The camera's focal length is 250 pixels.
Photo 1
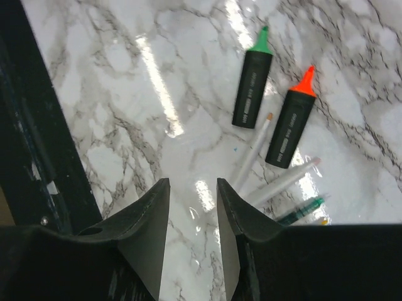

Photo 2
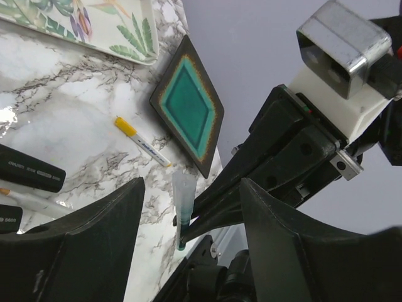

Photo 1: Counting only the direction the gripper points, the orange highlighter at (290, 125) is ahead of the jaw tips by 9 cm.
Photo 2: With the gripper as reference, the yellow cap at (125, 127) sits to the left.
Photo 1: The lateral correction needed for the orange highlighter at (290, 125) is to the right.
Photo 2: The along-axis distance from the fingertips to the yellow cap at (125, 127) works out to 16 cm.
